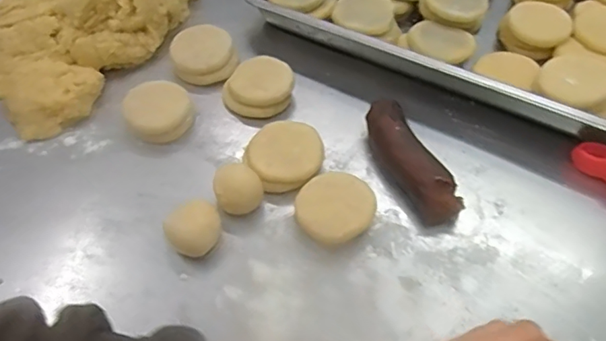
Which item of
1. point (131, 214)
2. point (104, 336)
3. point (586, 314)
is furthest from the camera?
point (131, 214)

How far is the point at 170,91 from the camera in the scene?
48.7 cm

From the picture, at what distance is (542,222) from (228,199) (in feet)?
0.852

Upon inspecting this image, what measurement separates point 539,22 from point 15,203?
53.2 centimetres

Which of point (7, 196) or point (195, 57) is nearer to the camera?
point (7, 196)

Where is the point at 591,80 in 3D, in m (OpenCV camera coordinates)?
(0.258, -0.080, 0.467)

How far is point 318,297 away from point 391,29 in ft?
0.977

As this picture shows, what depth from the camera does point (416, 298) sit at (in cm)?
39.3

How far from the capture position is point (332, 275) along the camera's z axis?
1.327 feet

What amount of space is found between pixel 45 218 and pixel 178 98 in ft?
0.505

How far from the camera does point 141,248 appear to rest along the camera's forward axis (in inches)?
16.49

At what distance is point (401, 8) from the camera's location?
57.7 cm

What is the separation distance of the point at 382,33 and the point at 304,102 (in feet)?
0.363

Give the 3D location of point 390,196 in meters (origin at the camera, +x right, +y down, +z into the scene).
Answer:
(0.075, 0.022, 0.450)

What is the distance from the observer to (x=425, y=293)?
39.6 cm

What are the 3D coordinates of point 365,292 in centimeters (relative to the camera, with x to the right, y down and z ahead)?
(4.8, 9.3, 39.6)

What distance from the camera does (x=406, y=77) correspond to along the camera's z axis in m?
0.530

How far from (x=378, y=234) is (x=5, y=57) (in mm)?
399

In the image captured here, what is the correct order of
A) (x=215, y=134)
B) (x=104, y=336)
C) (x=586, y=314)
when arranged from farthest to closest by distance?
(x=215, y=134)
(x=586, y=314)
(x=104, y=336)

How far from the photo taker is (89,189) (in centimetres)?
45.6

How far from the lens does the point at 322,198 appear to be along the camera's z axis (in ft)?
1.385

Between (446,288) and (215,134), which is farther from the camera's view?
(215,134)

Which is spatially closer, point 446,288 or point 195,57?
point 446,288
